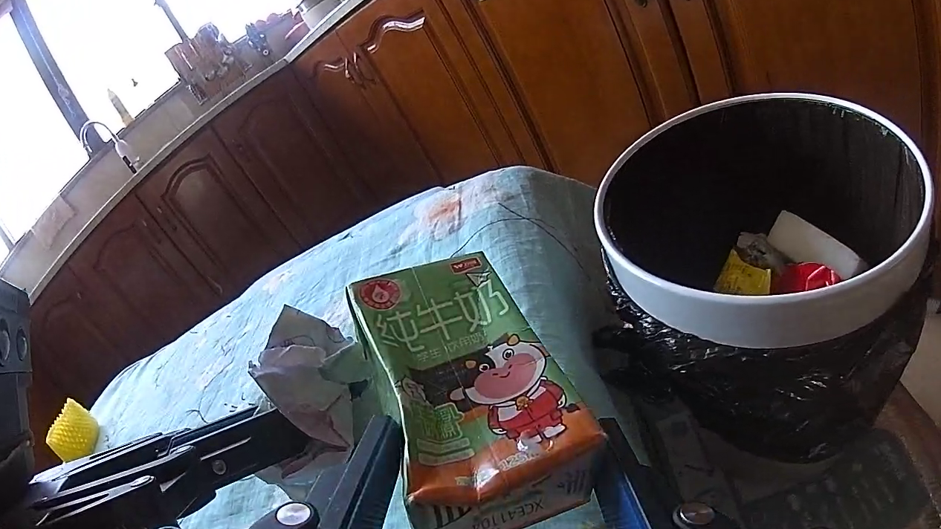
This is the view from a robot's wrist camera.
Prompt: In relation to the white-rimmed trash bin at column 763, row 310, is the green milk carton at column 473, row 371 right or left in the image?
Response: left

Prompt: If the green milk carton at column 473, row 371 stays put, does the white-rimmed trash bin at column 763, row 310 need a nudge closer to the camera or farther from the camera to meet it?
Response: closer

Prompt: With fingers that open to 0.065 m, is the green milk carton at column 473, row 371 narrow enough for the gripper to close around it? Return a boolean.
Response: True

